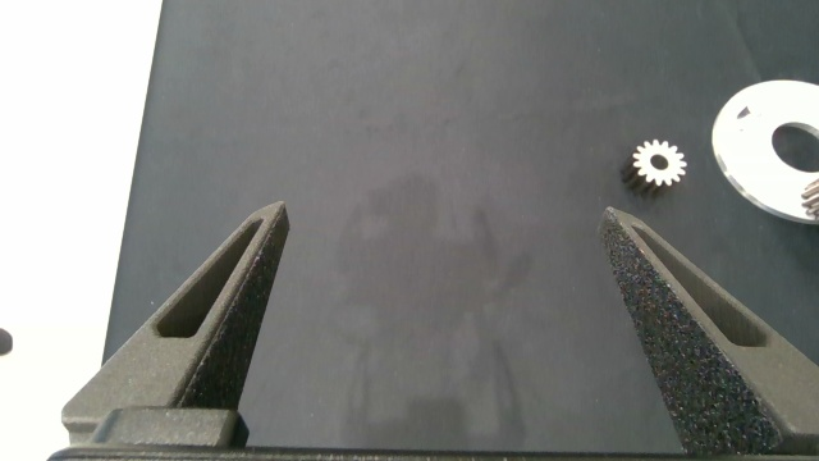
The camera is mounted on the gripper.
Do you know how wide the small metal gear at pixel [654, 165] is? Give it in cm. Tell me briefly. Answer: I'd put it at 4.0 centimetres.
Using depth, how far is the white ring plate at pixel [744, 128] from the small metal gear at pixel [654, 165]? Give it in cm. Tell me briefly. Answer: That's roughly 10.5 centimetres.
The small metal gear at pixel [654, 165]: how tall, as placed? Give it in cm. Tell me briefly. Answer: It's 2.7 centimetres tall.
